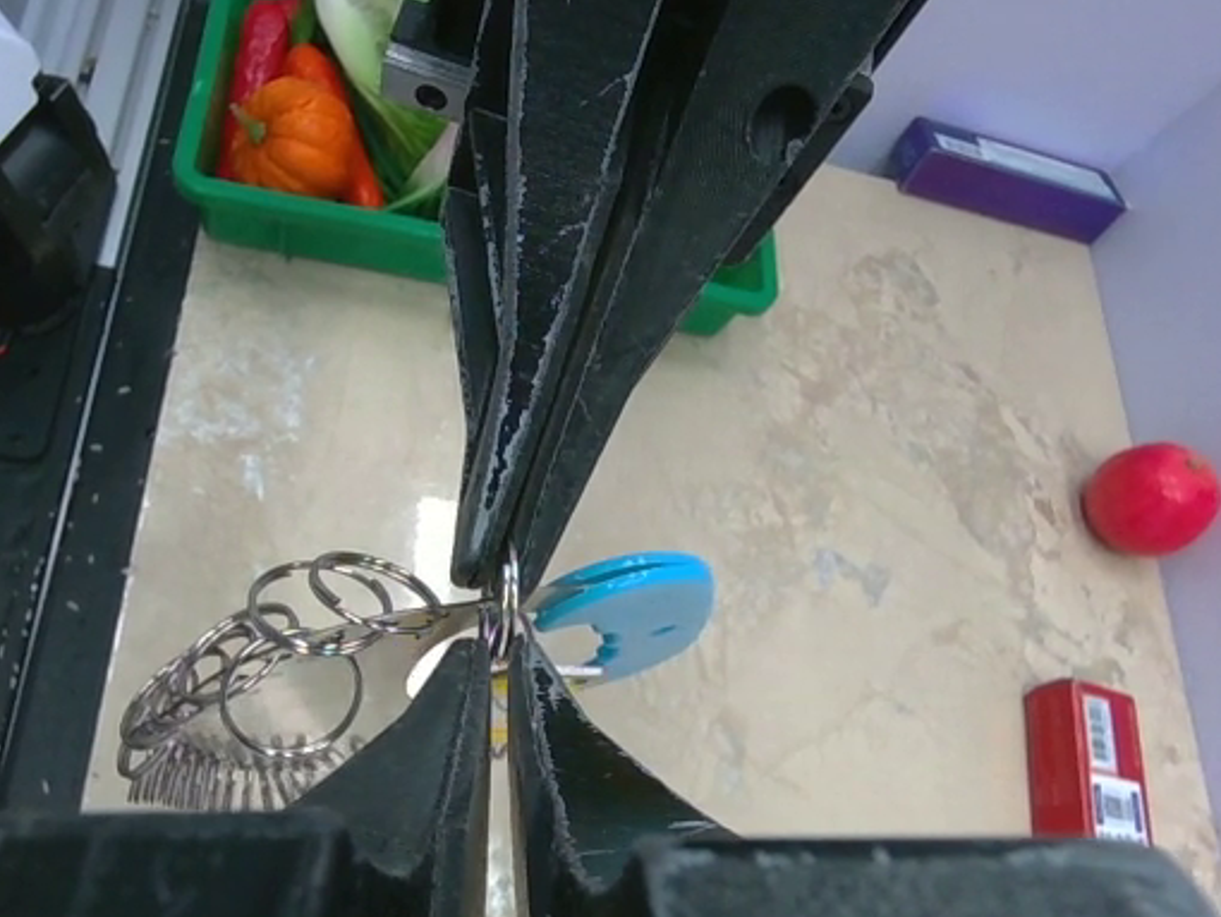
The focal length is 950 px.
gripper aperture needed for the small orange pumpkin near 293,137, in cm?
6.7
